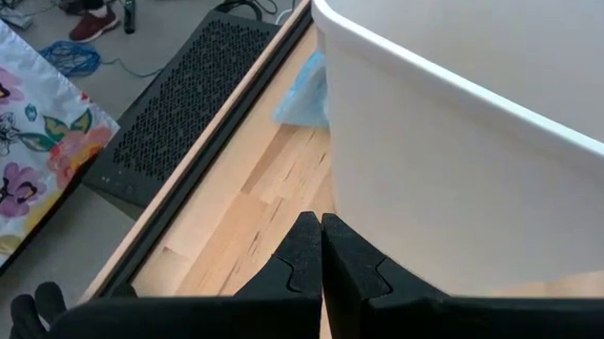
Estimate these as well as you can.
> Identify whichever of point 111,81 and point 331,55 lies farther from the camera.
point 111,81
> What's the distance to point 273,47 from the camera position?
0.542m
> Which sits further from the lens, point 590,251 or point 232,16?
point 232,16
